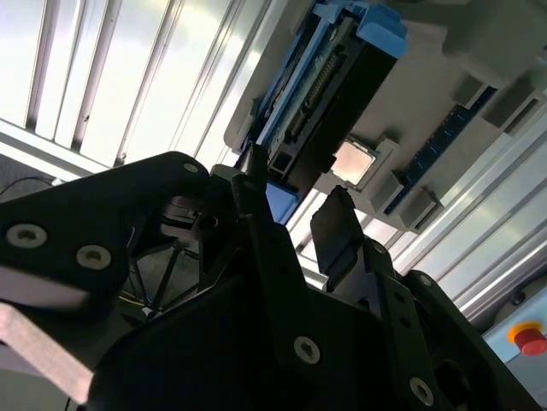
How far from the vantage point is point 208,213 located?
10.4cm

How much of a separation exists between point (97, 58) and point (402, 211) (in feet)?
0.98

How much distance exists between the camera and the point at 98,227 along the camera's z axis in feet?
0.23

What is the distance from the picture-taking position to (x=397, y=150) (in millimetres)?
284

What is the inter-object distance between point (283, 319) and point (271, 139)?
0.340 feet

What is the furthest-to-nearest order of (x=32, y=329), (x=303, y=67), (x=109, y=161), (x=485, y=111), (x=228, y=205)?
(x=109, y=161)
(x=485, y=111)
(x=303, y=67)
(x=228, y=205)
(x=32, y=329)

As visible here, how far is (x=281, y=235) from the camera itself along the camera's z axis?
3.57 inches

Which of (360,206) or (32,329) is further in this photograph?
(360,206)

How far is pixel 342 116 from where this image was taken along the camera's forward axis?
132mm

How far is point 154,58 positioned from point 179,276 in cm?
134.2

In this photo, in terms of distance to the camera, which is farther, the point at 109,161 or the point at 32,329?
the point at 109,161

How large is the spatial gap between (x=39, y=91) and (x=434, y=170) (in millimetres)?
351

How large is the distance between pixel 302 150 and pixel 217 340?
0.09m

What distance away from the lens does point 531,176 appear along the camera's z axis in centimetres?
31.6

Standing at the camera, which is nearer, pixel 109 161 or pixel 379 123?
pixel 379 123

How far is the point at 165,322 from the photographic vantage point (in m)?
0.07

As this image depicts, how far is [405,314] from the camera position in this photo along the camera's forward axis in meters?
0.09

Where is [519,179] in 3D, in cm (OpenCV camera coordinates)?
(23.4, -2.3, 31.8)

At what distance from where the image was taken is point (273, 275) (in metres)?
0.08

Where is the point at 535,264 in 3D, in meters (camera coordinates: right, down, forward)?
(0.293, 0.067, 0.373)

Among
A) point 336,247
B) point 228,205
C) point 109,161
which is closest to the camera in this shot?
point 228,205

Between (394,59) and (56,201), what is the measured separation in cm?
11.3

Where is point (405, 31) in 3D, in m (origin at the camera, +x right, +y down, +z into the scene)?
(0.045, -0.058, 0.112)
